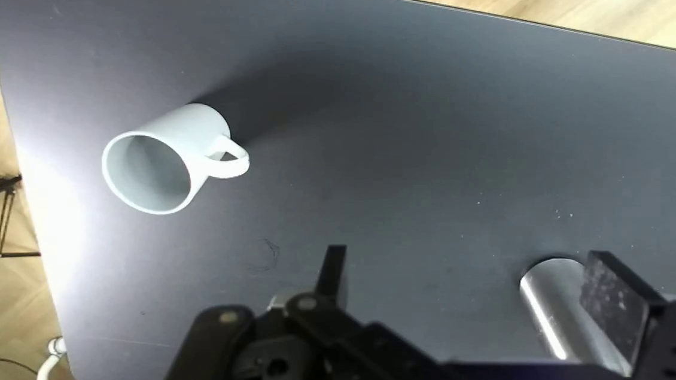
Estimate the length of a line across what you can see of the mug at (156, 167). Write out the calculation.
Actual size ≈ 14.2 cm
Opposite edges: (114, 192), (228, 126)
Apparent size = sqrt((228 - 114)^2 + (192 - 126)^2) = 132 px
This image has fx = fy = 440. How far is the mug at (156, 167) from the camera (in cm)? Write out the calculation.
Distance = focal length * actual size / apparent size = 440 * 14.2 / 132 = 47.3 cm
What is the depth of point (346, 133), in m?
0.517
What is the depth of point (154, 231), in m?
0.589
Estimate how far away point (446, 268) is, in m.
0.612
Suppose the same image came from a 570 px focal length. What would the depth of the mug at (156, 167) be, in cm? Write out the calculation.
Distance = focal length * actual size / apparent size = 570 * 14.2 / 132 = 61.3 cm
